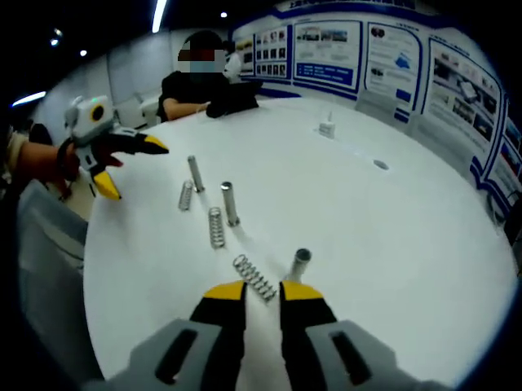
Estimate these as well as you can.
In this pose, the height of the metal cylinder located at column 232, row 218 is 2.3 inches.
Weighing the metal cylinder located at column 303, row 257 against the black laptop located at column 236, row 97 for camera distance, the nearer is the metal cylinder.
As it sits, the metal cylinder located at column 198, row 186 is 2.2 inches tall.
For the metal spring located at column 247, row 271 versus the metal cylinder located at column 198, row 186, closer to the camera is the metal spring.
